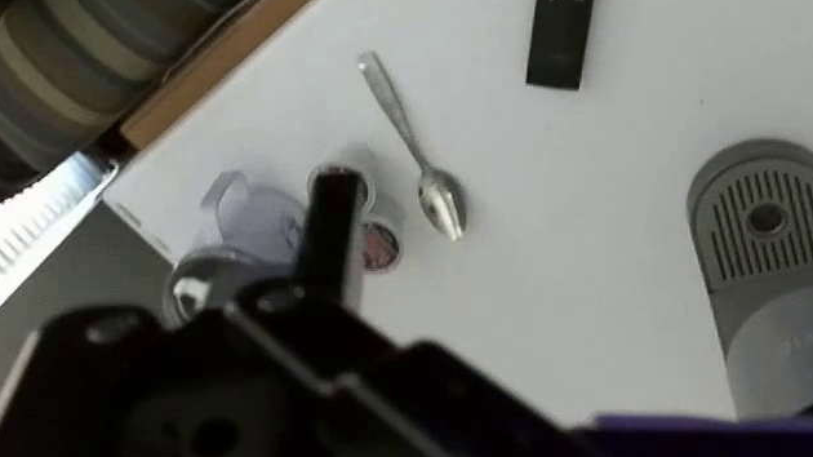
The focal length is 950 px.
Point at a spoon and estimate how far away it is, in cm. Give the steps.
Location: (441, 194)
Edge pixels: (368, 52), (461, 237)
Size in the image = √((461 − 368)² + (237 − 52)²) = 207 px
Real size ≈ 16.5 cm
Distance from the camera = focal length × real size ÷ size in the image = 950 × 16.5 ÷ 207 = 75.7 cm
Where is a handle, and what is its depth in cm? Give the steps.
Location: (373, 69)
Edge pixels: (363, 53), (425, 169)
Size in the image = √((425 − 363)² + (169 − 53)²) = 132 px
Real size ≈ 10.5 cm
Distance from the camera = focal length × real size ÷ size in the image = 950 × 10.5 ÷ 132 = 75.6 cm
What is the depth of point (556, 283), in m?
0.78
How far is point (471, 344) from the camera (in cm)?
81.4
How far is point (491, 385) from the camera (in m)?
0.09
